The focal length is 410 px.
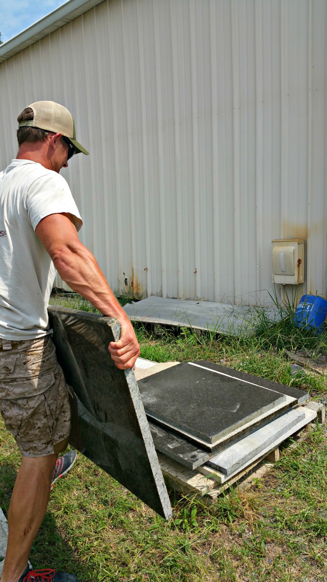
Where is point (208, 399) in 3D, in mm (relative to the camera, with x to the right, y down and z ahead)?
(280, 682, 2590)

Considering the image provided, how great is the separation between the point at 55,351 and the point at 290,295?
3.36 metres

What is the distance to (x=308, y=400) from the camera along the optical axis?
297 cm

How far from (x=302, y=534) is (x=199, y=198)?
419cm

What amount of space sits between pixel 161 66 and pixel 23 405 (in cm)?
522

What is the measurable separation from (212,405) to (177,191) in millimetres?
3742

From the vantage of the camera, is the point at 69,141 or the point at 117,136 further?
the point at 117,136

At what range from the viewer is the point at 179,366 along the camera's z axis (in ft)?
10.5

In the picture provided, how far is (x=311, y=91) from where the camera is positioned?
432 centimetres

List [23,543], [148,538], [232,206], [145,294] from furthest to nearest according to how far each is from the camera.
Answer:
[145,294] > [232,206] > [148,538] > [23,543]

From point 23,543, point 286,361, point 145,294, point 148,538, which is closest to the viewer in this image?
point 23,543

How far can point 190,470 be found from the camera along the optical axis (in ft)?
7.43

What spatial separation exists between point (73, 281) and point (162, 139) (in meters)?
4.63

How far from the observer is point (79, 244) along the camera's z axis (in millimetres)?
1671

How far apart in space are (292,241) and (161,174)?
225 centimetres

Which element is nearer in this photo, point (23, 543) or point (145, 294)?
point (23, 543)

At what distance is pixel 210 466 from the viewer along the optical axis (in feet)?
7.21

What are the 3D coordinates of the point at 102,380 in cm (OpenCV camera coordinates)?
(-25, 37, 171)

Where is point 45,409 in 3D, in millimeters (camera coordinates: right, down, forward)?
(-526, 528, 1838)

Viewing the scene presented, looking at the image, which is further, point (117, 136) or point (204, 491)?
point (117, 136)

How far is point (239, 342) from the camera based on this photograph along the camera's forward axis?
13.3 ft

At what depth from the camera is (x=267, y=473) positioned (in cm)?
245

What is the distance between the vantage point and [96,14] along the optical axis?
20.3ft
